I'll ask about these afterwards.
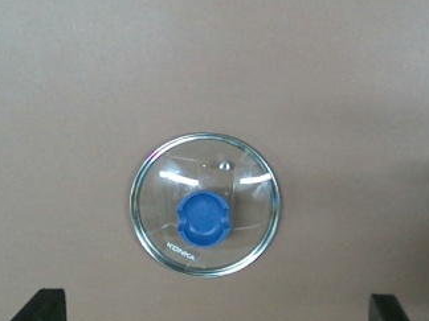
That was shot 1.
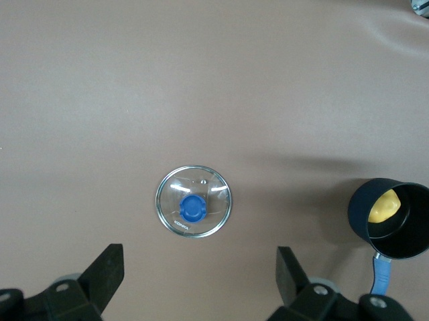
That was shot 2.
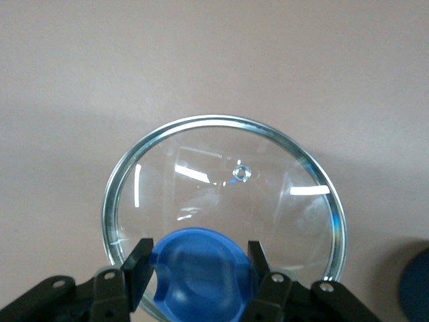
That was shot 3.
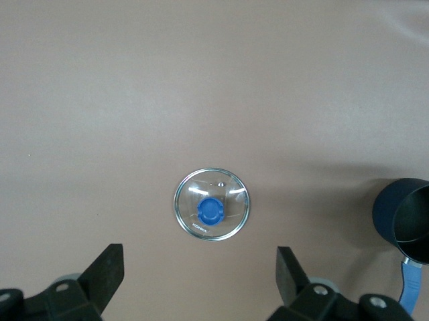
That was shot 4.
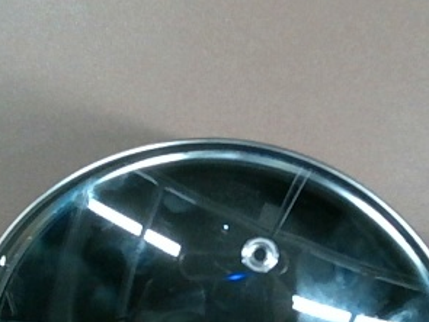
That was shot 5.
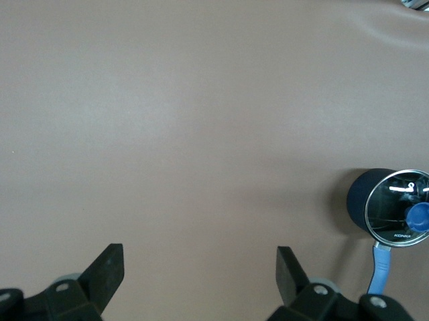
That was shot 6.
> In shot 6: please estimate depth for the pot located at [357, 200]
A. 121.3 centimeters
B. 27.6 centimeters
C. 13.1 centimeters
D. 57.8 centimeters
D
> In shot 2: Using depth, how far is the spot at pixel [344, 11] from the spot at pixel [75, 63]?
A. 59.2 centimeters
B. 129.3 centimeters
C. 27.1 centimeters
A
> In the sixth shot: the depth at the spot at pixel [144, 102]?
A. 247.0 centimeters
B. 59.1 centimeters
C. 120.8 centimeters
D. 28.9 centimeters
B
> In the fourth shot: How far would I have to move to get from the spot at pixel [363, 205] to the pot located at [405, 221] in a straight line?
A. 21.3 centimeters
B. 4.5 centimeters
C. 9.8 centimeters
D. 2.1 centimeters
C
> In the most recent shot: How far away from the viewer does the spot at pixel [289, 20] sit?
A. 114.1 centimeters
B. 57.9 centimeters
B
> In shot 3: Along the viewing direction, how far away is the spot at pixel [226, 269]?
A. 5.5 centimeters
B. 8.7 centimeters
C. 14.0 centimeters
C
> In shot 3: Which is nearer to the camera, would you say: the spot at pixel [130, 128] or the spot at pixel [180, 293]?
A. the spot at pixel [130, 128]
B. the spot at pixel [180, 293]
B
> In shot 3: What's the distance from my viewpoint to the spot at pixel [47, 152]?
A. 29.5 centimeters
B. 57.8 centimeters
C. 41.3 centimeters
C
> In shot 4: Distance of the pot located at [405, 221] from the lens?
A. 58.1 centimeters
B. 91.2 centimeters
A
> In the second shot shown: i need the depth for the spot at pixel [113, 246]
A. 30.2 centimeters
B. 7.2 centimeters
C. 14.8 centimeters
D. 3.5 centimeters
C
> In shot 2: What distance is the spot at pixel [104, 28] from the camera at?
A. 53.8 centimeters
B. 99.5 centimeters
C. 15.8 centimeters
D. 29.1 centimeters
A
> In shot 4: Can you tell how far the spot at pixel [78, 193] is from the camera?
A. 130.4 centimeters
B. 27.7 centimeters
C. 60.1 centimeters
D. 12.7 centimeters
C
